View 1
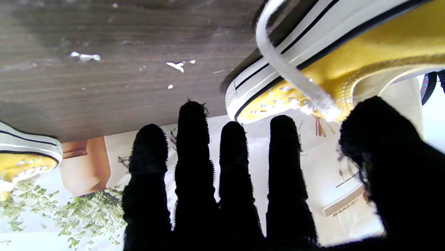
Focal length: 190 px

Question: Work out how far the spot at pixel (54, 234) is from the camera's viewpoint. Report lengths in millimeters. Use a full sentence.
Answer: The camera is separated from the spot at pixel (54, 234) by 337 mm.

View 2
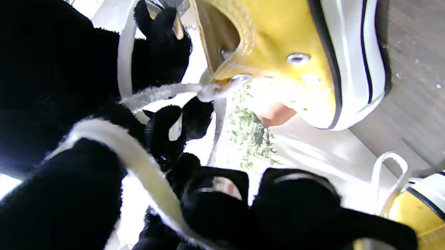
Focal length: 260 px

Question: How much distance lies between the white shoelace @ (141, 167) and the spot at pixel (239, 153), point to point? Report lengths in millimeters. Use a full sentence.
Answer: The spot at pixel (239, 153) lies at a distance from the white shoelace @ (141, 167) of about 479 mm.

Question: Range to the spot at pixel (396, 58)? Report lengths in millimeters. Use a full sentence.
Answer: The distance between the lens and the spot at pixel (396, 58) is 135 mm.

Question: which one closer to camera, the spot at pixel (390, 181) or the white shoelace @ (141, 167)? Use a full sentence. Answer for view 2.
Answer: The spot at pixel (390, 181) and the white shoelace @ (141, 167) differ in depth, and the closer of them is the white shoelace @ (141, 167).

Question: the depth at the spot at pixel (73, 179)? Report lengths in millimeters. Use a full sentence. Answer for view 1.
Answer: Along the camera's viewing axis, the spot at pixel (73, 179) is 363 mm out.

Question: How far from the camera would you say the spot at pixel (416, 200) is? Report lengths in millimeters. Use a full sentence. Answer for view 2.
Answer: Looking through the camera, the spot at pixel (416, 200) is about 161 mm away.

